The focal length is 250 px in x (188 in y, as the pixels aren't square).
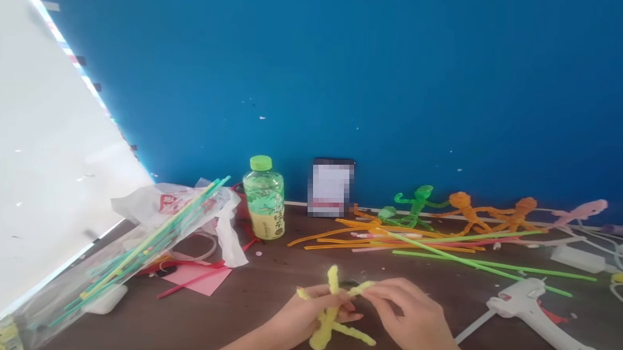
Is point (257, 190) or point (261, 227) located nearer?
point (257, 190)

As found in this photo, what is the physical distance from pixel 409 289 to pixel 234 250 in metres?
0.246

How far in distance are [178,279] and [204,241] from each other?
101 mm

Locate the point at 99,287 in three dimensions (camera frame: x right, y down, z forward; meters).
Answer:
(-0.311, 0.215, 0.303)

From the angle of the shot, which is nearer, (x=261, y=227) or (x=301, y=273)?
(x=301, y=273)

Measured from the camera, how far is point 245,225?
1.540ft

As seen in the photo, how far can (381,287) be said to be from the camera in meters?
0.264

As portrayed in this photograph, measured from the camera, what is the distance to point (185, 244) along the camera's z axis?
42.8 cm

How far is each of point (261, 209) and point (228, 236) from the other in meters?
0.076

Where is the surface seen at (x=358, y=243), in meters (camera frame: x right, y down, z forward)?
(0.086, 0.167, 0.450)

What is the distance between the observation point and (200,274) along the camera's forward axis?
0.363 meters

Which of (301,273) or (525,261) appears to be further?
(525,261)

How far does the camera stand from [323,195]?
1.597 feet

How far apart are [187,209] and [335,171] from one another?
0.915 ft

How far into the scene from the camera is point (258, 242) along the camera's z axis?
0.440 metres

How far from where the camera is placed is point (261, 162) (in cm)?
35.6

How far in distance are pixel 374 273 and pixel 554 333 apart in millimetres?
226

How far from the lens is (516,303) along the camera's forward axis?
13.39 inches

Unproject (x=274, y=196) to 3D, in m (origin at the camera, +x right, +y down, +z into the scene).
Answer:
(-0.057, 0.045, 0.379)

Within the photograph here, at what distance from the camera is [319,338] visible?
0.260 metres

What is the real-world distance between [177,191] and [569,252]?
0.723 meters
